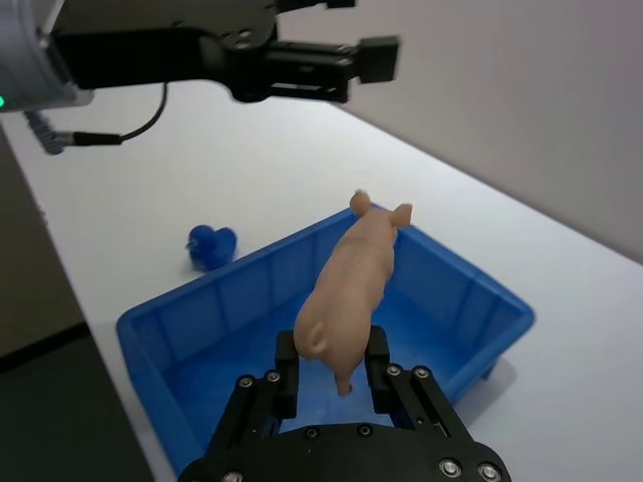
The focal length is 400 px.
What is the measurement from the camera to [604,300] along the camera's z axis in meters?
0.387

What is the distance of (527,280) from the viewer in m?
0.406

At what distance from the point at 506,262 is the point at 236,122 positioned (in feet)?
1.513

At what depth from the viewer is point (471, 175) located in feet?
1.865

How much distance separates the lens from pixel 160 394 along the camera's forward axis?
0.715 ft

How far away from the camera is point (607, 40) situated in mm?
391

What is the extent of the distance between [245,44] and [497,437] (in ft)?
0.980

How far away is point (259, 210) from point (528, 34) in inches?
14.53

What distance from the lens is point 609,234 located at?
45.3 cm

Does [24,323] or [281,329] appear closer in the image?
[281,329]

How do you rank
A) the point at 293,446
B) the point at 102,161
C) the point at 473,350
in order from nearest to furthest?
the point at 293,446 → the point at 473,350 → the point at 102,161

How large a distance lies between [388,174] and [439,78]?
0.505 feet

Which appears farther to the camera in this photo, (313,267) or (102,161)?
(102,161)

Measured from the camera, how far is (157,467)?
25.6 centimetres

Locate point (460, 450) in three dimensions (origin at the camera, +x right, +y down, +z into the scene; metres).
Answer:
(0.037, 0.055, 0.103)

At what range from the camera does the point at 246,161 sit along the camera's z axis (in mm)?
561

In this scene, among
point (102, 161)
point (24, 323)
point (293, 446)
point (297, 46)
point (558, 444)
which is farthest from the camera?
point (24, 323)

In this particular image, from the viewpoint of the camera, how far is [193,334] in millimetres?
302

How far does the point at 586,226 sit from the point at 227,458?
509 mm

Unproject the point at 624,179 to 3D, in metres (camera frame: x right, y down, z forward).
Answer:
(0.328, -0.067, 0.421)

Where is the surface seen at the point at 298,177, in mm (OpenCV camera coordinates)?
(-28, -87, 538)

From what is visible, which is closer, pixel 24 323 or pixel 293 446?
pixel 293 446

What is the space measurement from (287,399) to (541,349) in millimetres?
286
